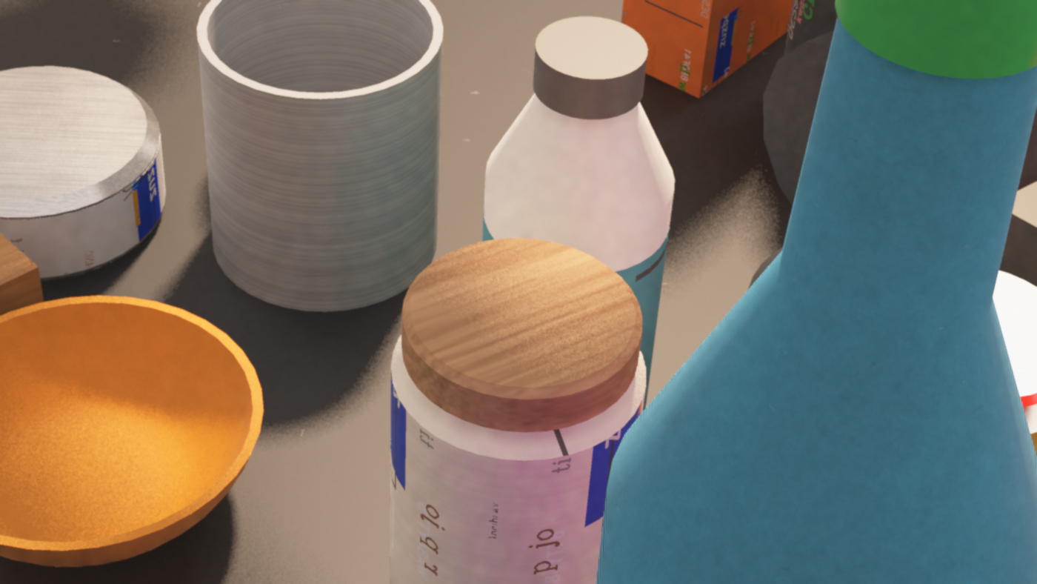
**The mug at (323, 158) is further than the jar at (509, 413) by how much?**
13.9 centimetres.

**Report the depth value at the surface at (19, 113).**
64.4 centimetres.

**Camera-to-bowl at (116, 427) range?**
57.6 centimetres.

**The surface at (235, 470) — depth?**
52.7 centimetres.

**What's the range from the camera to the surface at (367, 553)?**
54.8 centimetres.

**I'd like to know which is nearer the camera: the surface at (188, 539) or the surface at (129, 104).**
The surface at (188, 539).

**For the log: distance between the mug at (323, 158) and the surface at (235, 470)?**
11.0 centimetres.

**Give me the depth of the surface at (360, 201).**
60.0 centimetres.

